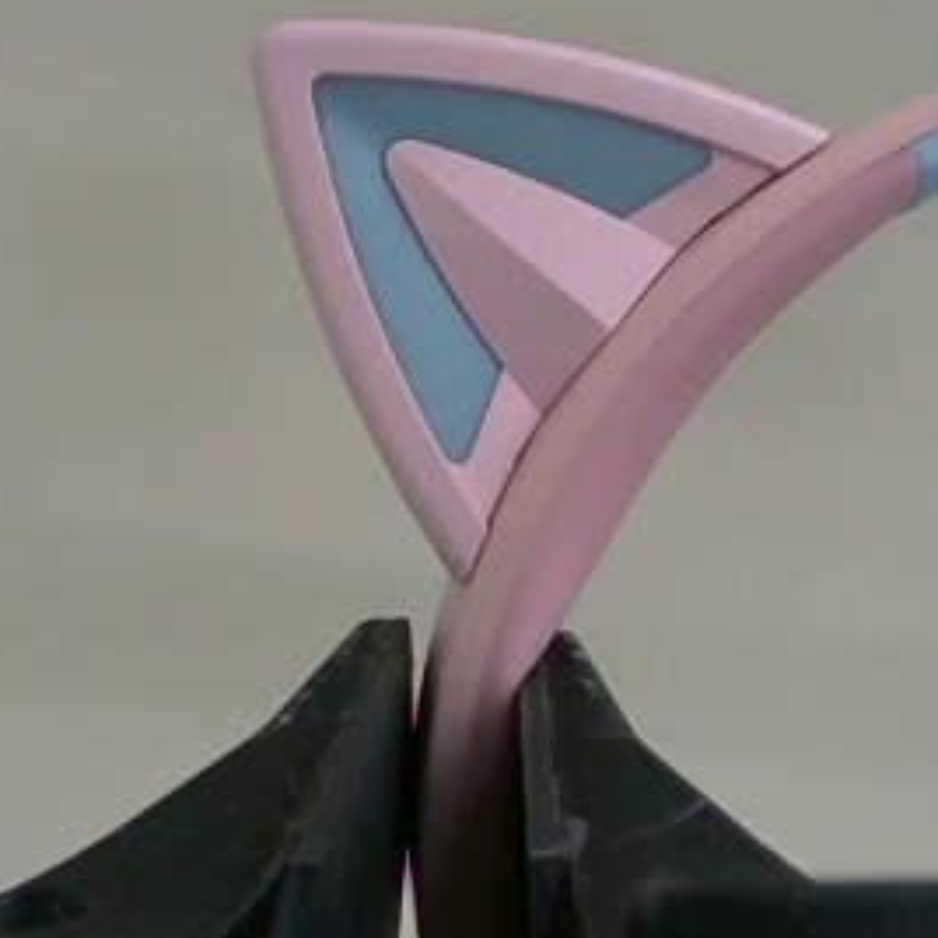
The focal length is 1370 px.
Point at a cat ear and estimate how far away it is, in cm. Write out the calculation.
Position in the image: (484, 190)
Edge pixels: (262, 41), (610, 330)
Size in the image = √((610 - 262)² + (330 - 41)²) = 452 px
Actual size ≈ 4.4 cm
Depth = focal length × actual size / size in the image = 1370 × 4.4 / 452 = 13.3 cm
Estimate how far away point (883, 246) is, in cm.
42.6
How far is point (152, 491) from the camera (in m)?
0.475
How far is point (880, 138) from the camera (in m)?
0.130
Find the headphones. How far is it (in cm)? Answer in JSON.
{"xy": [547, 239], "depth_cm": 13.5}
